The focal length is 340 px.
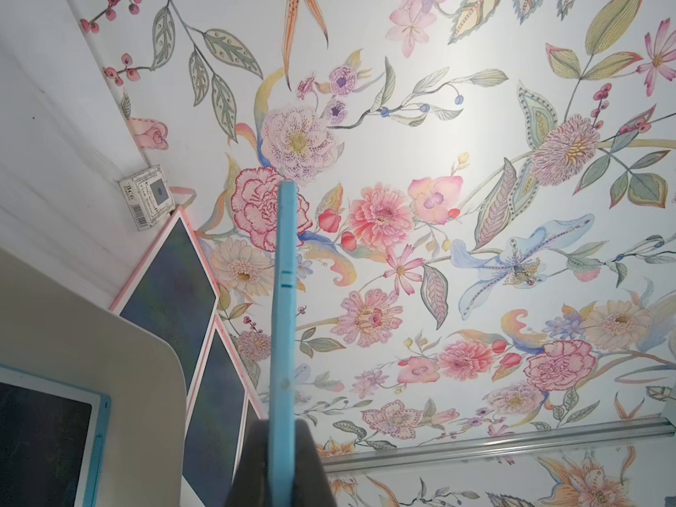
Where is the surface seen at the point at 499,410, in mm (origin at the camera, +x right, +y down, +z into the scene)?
(391, 368, 925)

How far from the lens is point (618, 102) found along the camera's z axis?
0.551 metres

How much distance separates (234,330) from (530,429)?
0.817 m

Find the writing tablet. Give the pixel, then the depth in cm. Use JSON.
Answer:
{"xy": [170, 293], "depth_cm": 45.1}

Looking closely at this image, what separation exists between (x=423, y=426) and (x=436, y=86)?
0.782 meters

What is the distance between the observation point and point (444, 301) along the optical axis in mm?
717

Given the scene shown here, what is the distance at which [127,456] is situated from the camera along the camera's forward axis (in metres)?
0.284

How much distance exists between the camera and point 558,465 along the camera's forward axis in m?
0.943

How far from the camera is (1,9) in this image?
254 millimetres

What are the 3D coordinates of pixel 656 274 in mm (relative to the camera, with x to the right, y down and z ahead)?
(579, 36, 736)

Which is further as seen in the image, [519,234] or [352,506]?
[352,506]

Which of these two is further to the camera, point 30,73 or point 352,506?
point 352,506

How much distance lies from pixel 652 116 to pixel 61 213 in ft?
2.557

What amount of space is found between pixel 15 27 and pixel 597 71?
697mm

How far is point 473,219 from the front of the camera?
62.4 centimetres

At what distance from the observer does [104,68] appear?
42.2 cm

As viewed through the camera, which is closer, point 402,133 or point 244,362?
point 402,133

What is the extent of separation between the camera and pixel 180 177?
515mm
